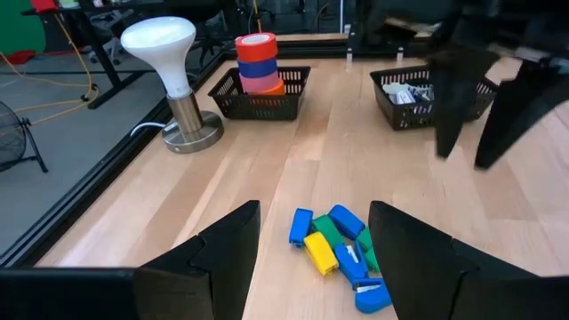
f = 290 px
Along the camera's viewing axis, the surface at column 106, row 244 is 0.33 metres out.
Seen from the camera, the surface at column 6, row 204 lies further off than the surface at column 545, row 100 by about 1.54 metres.
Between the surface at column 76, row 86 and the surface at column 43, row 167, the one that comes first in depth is the surface at column 43, row 167.
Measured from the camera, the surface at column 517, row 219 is 0.30 metres away.
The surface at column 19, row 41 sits 3.53 metres from the camera.
